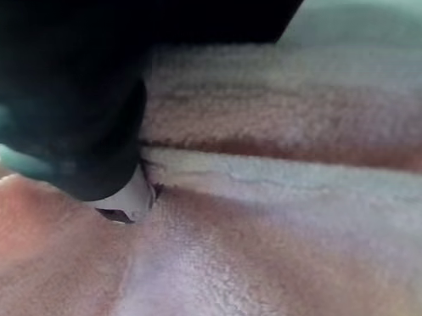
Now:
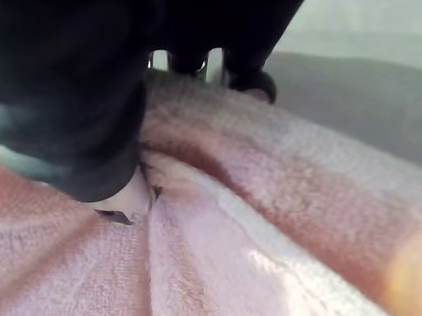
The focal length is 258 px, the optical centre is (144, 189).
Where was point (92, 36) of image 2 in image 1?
on the gripper
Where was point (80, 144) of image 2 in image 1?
on the gripper
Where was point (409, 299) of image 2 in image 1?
out of view
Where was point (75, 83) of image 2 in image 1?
on the gripper
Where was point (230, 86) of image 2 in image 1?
moved
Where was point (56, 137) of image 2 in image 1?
on the gripper
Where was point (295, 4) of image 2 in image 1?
on the gripper
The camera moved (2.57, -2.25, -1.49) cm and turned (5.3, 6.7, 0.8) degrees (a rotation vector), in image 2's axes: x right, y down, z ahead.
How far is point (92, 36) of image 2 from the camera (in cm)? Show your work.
In image 1: it moves with the camera, so can't triangulate
Estimated depth ≈ 4.6 cm
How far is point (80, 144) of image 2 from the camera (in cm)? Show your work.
In image 1: it moves with the camera, so can't triangulate
Estimated depth ≈ 6.5 cm
